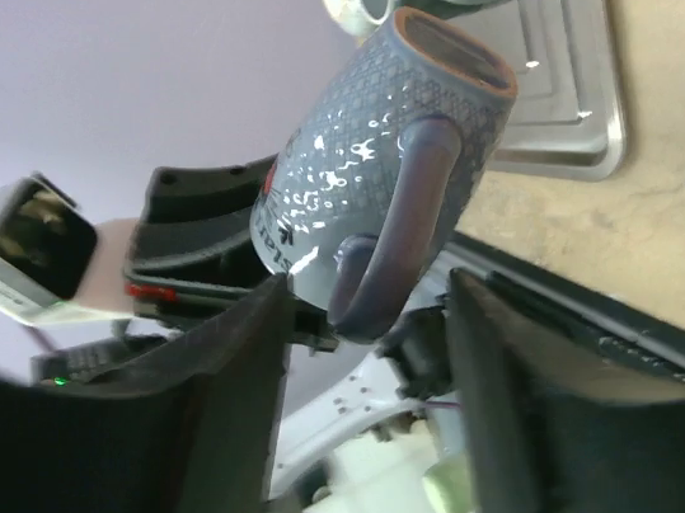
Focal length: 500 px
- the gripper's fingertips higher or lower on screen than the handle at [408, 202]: lower
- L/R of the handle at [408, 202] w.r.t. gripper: right
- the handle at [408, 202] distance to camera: 4.9 inches
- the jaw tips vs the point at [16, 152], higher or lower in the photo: lower
